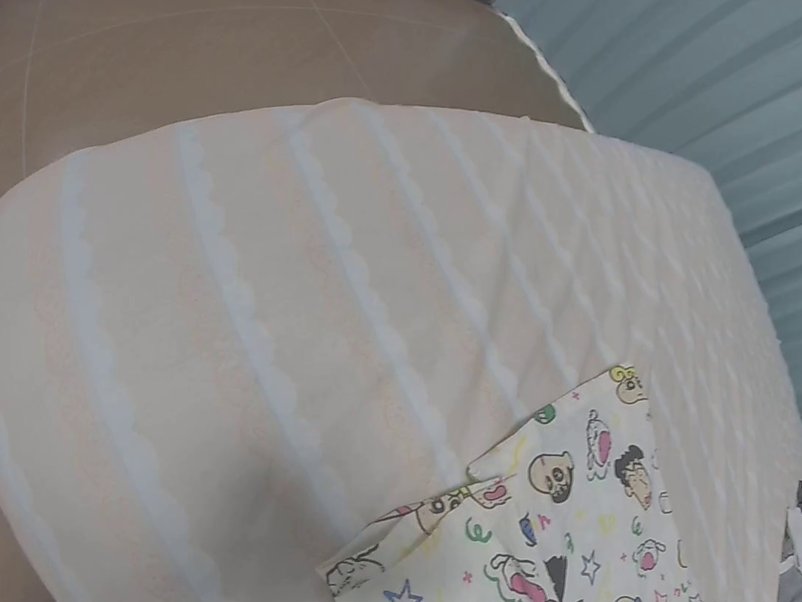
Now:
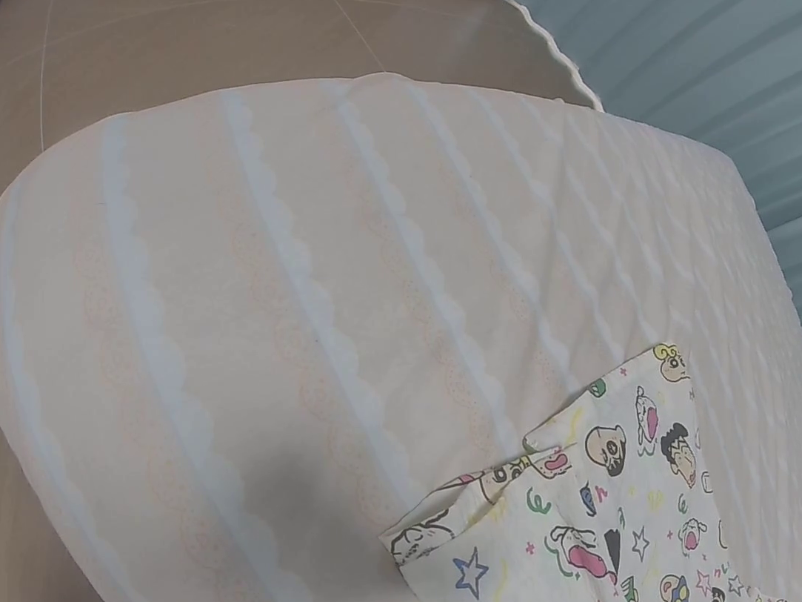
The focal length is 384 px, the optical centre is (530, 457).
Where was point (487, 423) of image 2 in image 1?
[427, 454]
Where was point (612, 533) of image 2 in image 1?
[556, 560]
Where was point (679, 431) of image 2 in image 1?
[634, 453]
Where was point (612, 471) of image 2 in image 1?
[557, 498]
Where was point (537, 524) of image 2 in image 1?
[476, 553]
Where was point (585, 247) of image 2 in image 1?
[541, 270]
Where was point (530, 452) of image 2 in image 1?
[471, 482]
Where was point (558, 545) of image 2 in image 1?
[499, 572]
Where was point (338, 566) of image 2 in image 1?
[277, 596]
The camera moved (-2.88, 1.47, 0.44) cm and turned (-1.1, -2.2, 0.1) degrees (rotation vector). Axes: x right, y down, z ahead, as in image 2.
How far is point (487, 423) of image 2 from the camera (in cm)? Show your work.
In image 1: (427, 454)
Lens distortion: small
Without the rotation = (427, 454) rotated by (1.1, 2.2, -0.1) degrees = (443, 447)
Parallax in x = 443 - 487 = -44 px
Pixels from centre = 443 - 530 = -87 px
Depth = (focal length * move right - pixels from centre * move ahead) / parallax = (384 * (-2.88) - (-87) * 0.44) / (-44) = (-1105.92 - (-38.28)) / (-44) = -1067.64 / (-44) = 24.3 cm
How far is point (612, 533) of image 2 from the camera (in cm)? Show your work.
In image 1: (556, 560)
Lens distortion: small
Without the rotation = (556, 560) rotated by (1.1, 2.2, -0.1) degrees = (571, 552)
Parallax in x = 571 - 612 = -41 px
Pixels from centre = 571 - 530 = 41 px
Depth = (focal length * move right - pixels from centre * move ahead) / parallax = (384 * (-2.88) - 41 * 0.44) / (-41) = (-1105.92 - 18.04) / (-41) = -1123.96 / (-41) = 27.4 cm
